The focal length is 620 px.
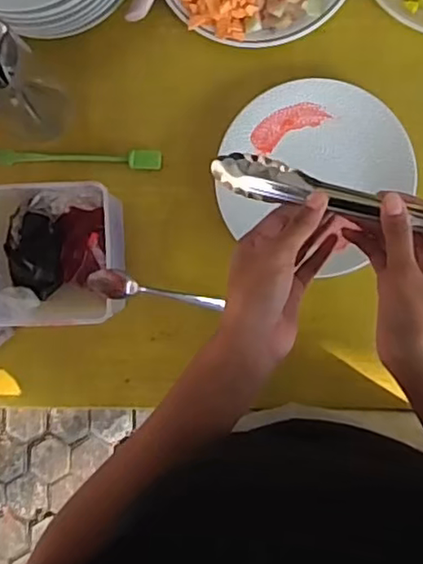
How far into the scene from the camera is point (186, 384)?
430 millimetres

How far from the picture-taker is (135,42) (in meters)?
0.661

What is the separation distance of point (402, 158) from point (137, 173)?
282 mm

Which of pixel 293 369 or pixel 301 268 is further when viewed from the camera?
pixel 293 369

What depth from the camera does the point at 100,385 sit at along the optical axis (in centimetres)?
68.1

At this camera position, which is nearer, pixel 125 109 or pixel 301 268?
pixel 301 268

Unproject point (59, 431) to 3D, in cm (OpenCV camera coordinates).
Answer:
(-35.0, 34.4, 148.6)

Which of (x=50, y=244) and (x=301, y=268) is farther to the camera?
(x=50, y=244)

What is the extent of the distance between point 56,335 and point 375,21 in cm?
48.2

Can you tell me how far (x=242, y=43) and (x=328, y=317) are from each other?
308 millimetres

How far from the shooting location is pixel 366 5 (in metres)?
0.644

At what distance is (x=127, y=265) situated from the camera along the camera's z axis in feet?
2.212

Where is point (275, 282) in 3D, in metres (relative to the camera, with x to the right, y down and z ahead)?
(0.044, 0.000, 0.425)

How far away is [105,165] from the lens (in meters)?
0.681

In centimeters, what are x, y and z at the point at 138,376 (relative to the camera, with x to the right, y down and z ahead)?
(-7.7, 10.0, 67.8)

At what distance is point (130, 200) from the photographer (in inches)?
26.58

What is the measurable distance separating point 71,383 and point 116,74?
0.338 metres

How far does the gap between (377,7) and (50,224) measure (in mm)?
417

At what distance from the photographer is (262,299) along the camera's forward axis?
424 millimetres

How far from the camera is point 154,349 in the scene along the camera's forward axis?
67.5 centimetres

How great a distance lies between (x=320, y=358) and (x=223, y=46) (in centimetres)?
35.0
